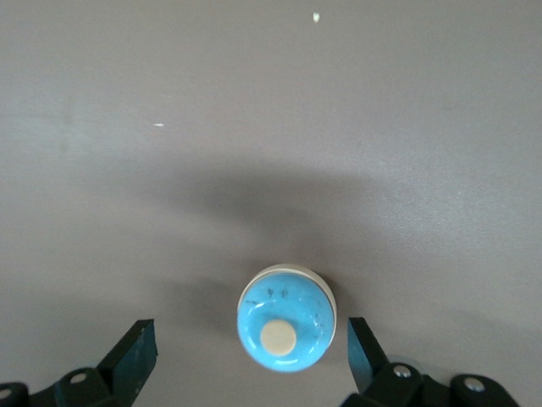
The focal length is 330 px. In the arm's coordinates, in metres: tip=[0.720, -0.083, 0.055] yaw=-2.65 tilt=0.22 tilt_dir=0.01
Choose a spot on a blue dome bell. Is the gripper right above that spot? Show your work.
Blue dome bell: at (285, 329)
Spot straight below the gripper: (260, 311)
Offset right in the picture: about 0.015 m
Offset up in the picture: about -0.009 m
Picture right, in the arm's axes = (cos(yaw), sin(yaw)) = (cos(-2.65), sin(-2.65)) = (-0.882, -0.472)
Picture up, in the arm's axes = (-sin(yaw), cos(yaw)) = (0.472, -0.882)
Move = offset right * picture right + offset up * picture up = 0.015 * (-0.882, -0.472) + (-0.009) * (0.472, -0.882) = (-0.017, 0.001) m
New position = tip + move = (0.720, -0.083) + (-0.017, 0.001) = (0.703, -0.082) m
Distance to move = sqrt((-0.017)^2 + 0.001^2) = 0.017 m
Lined up (within 0.02 m)? 0.017 < 0.02, so yes
